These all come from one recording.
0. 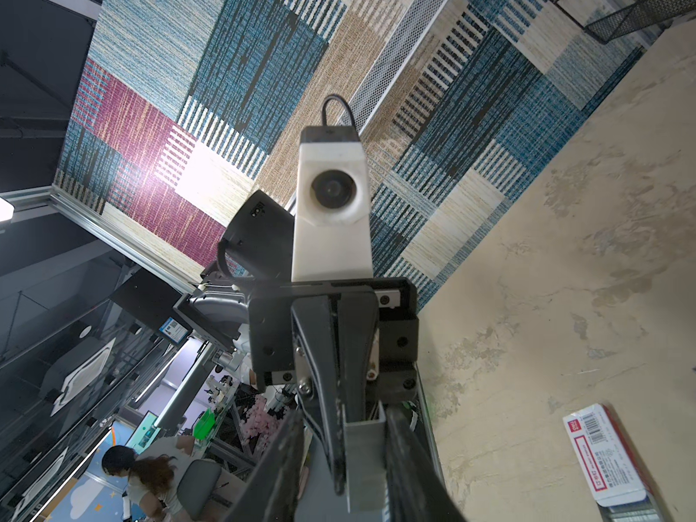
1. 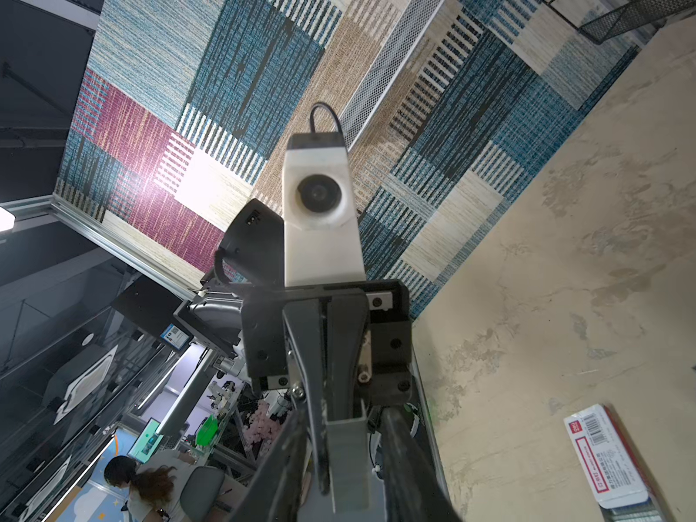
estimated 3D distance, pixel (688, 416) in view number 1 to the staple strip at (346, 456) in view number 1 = 31 centimeters
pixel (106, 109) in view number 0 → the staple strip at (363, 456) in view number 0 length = 90 centimeters
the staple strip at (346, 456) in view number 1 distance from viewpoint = 10 centimeters
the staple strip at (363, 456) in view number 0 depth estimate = 9 centimeters
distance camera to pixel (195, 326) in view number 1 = 44 centimeters
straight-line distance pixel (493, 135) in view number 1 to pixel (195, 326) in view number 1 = 69 centimeters
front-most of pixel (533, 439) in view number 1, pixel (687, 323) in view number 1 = pixel (687, 323) in view number 1
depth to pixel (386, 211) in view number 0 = 72 centimeters
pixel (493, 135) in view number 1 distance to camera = 65 centimeters
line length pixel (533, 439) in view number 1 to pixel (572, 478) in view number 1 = 5 centimeters
